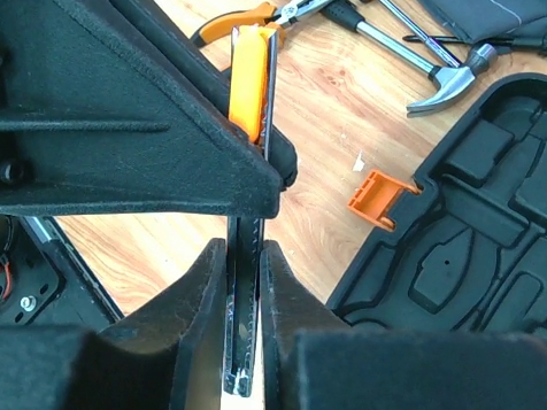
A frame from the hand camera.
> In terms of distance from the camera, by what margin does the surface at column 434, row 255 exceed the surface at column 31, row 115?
0.183 metres
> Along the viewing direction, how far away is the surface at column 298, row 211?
0.358 metres
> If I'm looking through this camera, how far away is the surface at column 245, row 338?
0.143 metres
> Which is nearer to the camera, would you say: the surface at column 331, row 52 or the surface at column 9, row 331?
the surface at column 9, row 331
